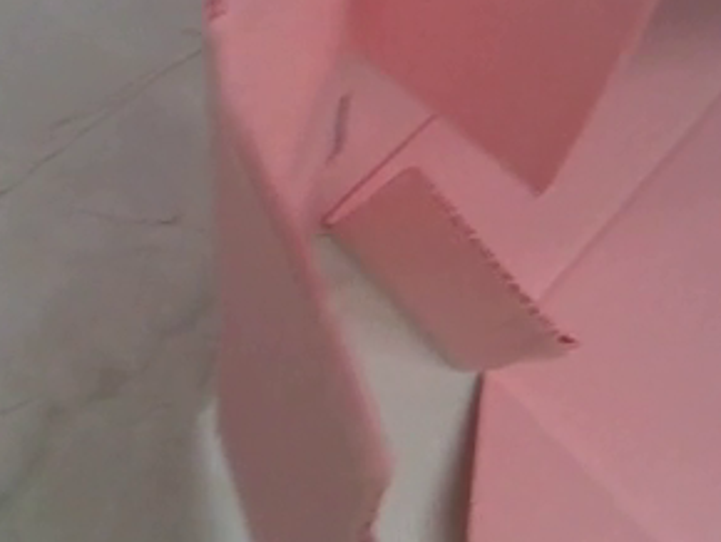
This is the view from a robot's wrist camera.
Q: Report the point-to-point distance between point (655, 282) and point (366, 53). (in centimetres) Round it. Leave out the unit.
A: 10
Q: Can you measure point (667, 366) to point (205, 272)? (in centimetres) Round it. Leave out the unit.
A: 10
Q: depth of point (205, 272)
(in centimetres) Round it. Leave out the unit.
A: 17
Q: I'm wondering how far point (585, 78) is from point (421, 6). (in centimetres) Round it. Leave out the unit.
A: 2
Q: Quick one: depth of point (667, 366)? (in centimetres) Round it. Leave out the unit.
A: 21
Q: Let me know the depth of point (197, 133). (in centimetres) Round it. Leave out the unit.
A: 18
Q: what depth is point (585, 78) at
(in centimetres) Round it. Leave out the unit.
A: 11
Q: What's the range from the camera to point (421, 6)? (in centimetres) Round it. Leave out the unit.
A: 12
